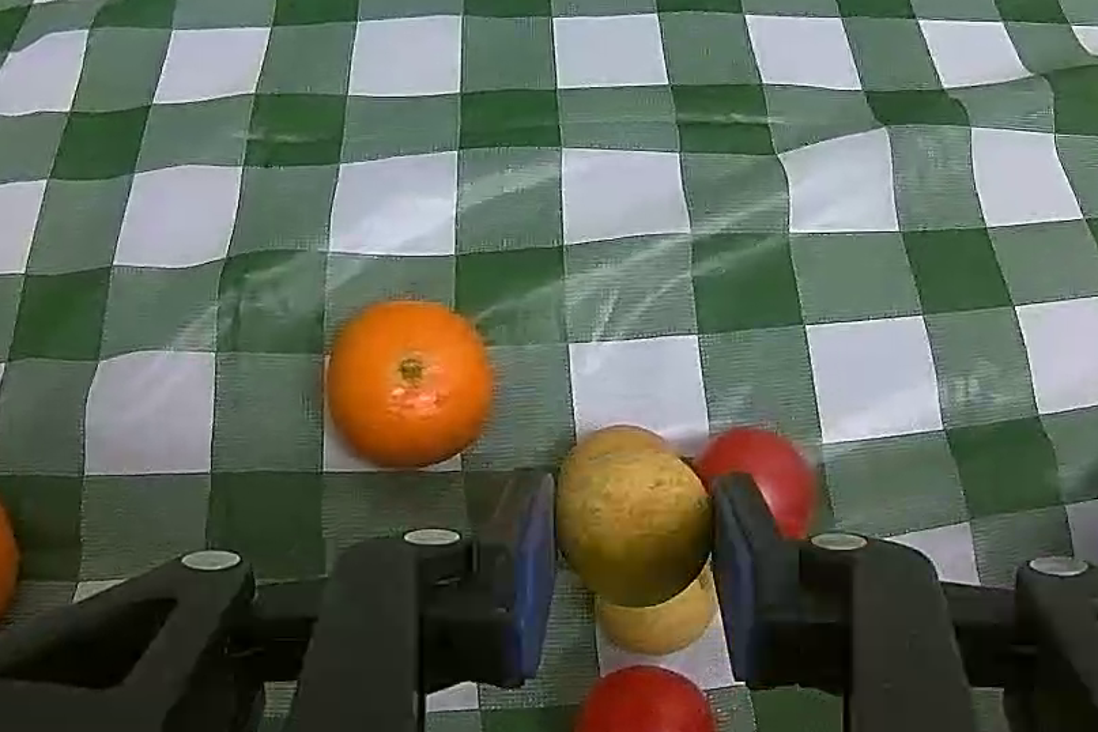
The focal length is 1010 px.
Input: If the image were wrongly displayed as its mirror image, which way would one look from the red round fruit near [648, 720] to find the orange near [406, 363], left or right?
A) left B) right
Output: B
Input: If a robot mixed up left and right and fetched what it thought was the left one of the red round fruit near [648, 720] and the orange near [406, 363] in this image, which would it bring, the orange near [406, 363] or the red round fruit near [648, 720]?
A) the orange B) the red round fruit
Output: B
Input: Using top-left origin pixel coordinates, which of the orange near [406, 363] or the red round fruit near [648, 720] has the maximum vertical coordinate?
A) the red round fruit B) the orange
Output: A
